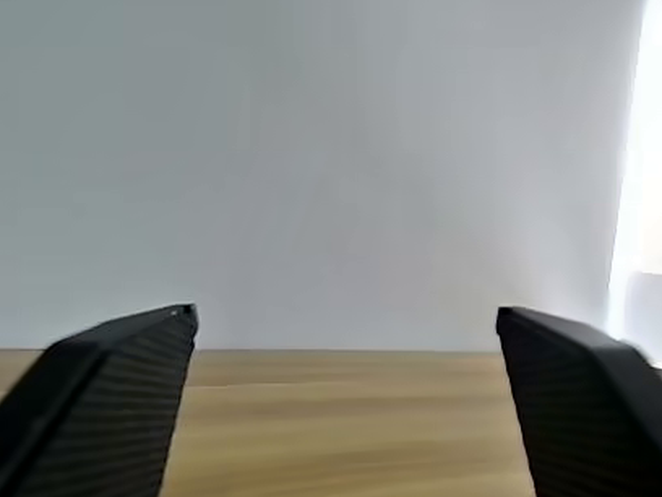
<question>In terms of depth, which comes first from the camera: the spot at pixel <584, 146> or the spot at pixel <591, 478>? Answer in a sentence.</question>
<answer>Measured from the camera, the closer of the spot at pixel <584, 146> and the spot at pixel <591, 478> is the spot at pixel <591, 478>.</answer>
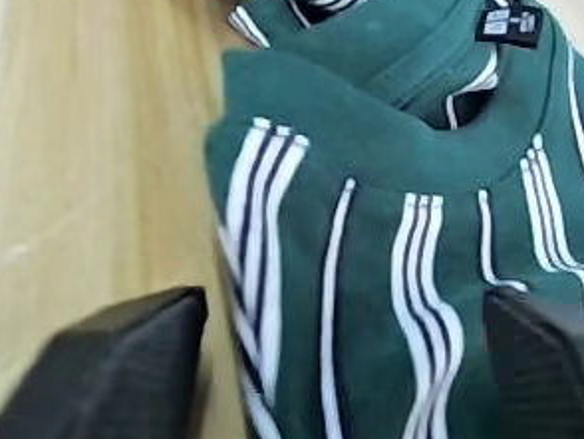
<question>In terms of depth, which comes first from the camera: the spot at pixel <241, 78> or the spot at pixel <197, 406>? Answer in a sentence.</question>
<answer>Measured from the camera, the closer of the spot at pixel <241, 78> and the spot at pixel <197, 406> is the spot at pixel <197, 406>.</answer>
